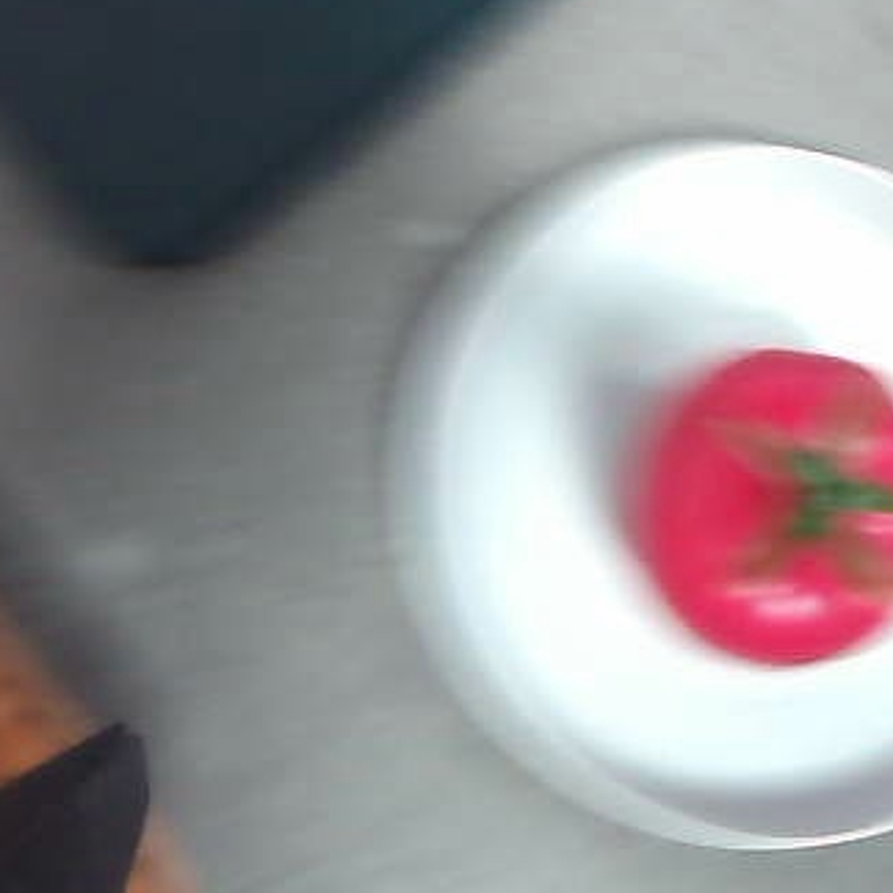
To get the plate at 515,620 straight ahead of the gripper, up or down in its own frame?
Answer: down
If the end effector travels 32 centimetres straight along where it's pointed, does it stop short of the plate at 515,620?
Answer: No.
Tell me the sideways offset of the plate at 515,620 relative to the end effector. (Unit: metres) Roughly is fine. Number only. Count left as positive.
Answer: 0.03
